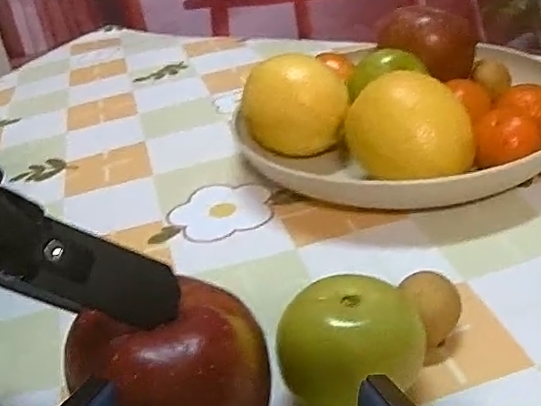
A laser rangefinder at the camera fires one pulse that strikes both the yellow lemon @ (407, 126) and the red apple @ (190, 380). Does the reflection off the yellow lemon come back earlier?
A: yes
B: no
B

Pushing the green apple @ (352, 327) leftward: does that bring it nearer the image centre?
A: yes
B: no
A

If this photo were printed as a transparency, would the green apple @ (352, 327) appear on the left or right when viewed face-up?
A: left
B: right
B

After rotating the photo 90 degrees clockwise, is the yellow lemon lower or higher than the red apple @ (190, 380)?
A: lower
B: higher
A

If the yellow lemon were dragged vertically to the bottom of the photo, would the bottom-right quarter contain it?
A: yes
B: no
A

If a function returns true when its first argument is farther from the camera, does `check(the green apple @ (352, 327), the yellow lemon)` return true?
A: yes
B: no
B

